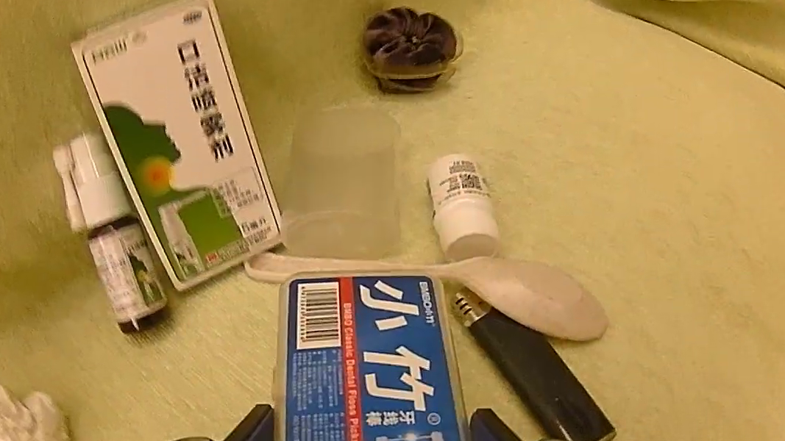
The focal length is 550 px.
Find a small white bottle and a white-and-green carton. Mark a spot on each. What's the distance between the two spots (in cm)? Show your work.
Small white bottle: pixel (462, 218), depth ≈ 20.9 cm
White-and-green carton: pixel (160, 76), depth ≈ 17.5 cm
Difference in the image plane ≈ 12.1 cm
Depth difference = 20.9 - 17.5 = 3.4 cm
Straight-line distance = √(difference in the image plane² + depth difference²) = √(12.1² + 3.4²) = 12.6 cm
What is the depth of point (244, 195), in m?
0.21
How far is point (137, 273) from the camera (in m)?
0.19
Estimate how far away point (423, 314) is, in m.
0.15
